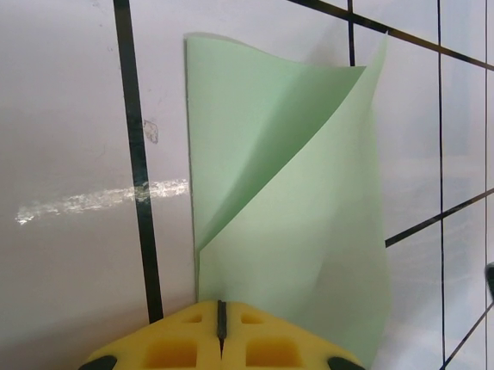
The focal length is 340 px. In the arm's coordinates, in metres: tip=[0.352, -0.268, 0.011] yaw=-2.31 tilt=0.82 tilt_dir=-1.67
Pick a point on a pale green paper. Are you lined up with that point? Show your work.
Pale green paper: pixel (288, 229)
Spot straight below the gripper: (214, 315)
Gap right in the picture ~ 0.029 m
Gap up in the picture ~ 0.023 m
Picture right, in the arm's axes = (cos(yaw), sin(yaw)) = (cos(-2.31), sin(-2.31)) = (-0.674, -0.739)
Picture up, in the arm's axes = (-sin(yaw), cos(yaw)) = (0.739, -0.674)
Move = gap right * picture right + gap up * picture up = 0.029 * (-0.674, -0.739) + 0.023 * (0.739, -0.674) = (-0.003, -0.037) m
Target = tip + move = (0.352, -0.268) + (-0.003, -0.037) = (0.349, -0.305) m
Length of the move = sqrt((-0.003)**2 + (-0.037)**2) = 0.037 m
Lined up (within 0.02 m)? 0.037 >= 0.02, so no
